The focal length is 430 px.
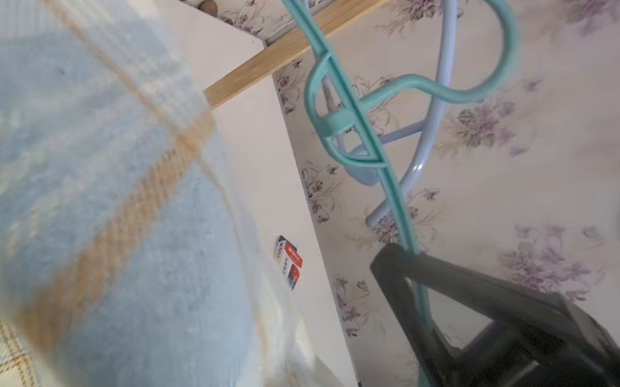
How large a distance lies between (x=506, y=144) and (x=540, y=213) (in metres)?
0.108

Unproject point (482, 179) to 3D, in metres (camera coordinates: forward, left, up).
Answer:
(0.809, -0.262, 0.026)

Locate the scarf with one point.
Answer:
(43,128)

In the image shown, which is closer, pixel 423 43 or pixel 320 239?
pixel 423 43

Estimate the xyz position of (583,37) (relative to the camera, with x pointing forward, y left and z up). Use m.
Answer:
(0.754, -0.378, 0.218)

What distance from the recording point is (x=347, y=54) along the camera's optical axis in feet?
2.982

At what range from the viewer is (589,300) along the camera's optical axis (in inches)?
29.62

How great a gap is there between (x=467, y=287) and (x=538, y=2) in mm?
686

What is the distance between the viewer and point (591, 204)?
2.468ft

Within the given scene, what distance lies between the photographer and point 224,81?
548mm

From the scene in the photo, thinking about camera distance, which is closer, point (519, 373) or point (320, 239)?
point (519, 373)

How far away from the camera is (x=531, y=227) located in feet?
2.563

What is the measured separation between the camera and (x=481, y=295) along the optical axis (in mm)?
227

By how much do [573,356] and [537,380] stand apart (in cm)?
1.6

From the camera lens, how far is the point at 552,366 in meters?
0.209

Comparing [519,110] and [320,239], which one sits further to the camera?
[320,239]

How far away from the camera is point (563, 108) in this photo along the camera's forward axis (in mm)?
766

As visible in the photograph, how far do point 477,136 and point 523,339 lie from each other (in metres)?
0.639
